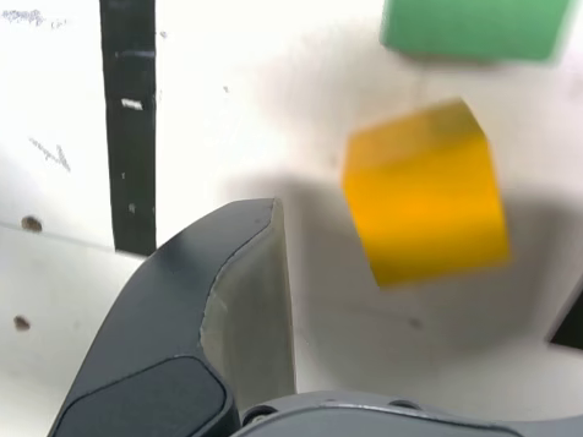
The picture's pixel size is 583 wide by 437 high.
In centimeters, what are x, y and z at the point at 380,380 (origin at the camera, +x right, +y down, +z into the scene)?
(4.2, 7.7, 22.3)

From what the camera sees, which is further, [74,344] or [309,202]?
[74,344]

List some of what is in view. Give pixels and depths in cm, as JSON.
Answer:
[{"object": "green cube", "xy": [483, 3], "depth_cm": 11.1}]

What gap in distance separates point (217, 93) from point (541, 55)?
0.102m

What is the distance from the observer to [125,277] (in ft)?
0.716

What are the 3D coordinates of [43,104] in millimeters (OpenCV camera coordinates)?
(-96, -44, 184)

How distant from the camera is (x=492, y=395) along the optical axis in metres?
0.217

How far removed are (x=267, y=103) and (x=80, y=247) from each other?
112 mm

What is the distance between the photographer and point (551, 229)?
175mm

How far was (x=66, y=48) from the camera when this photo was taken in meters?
0.172

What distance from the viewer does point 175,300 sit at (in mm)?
85

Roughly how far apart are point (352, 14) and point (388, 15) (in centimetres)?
4.2

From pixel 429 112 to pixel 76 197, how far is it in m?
0.145

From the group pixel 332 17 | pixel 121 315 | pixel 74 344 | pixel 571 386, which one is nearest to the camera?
pixel 121 315

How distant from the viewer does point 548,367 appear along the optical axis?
0.204m

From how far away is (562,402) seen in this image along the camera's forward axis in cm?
21.2

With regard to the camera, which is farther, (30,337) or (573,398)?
(30,337)

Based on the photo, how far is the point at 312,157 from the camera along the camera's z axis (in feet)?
0.581
